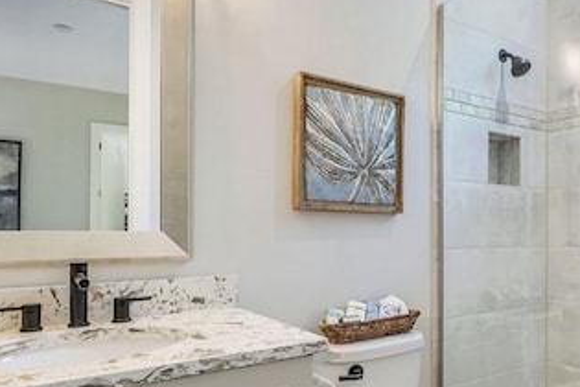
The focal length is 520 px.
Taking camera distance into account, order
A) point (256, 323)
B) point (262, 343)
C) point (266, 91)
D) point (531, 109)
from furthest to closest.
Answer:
point (531, 109) → point (266, 91) → point (256, 323) → point (262, 343)

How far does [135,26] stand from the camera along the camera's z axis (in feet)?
5.26

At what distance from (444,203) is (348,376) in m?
0.87

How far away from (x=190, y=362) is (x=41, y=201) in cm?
67

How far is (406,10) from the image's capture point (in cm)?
209

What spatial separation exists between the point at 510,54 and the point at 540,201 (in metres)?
0.65

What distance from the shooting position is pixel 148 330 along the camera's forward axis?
1406 millimetres

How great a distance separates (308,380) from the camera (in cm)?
119

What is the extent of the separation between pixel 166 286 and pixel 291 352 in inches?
21.1

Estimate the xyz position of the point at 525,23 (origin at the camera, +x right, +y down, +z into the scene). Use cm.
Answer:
(102, -73, 213)

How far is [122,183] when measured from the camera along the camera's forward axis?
1.55 meters

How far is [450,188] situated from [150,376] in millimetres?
1494

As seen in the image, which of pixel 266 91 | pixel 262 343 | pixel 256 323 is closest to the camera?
pixel 262 343

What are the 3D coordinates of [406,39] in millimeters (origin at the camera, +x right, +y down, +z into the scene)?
(479, -616, 2075)

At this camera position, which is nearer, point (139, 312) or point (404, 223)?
point (139, 312)

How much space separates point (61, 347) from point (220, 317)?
384 millimetres

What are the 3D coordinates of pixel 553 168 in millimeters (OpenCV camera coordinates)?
(1135, -107, 2078)

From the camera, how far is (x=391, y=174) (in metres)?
1.97

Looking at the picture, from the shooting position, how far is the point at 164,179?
1590mm

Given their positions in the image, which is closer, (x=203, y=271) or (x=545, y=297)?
(x=203, y=271)

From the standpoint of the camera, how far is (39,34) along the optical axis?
1505mm

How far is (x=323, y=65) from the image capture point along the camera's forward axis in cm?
187

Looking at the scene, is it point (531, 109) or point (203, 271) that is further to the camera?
point (531, 109)
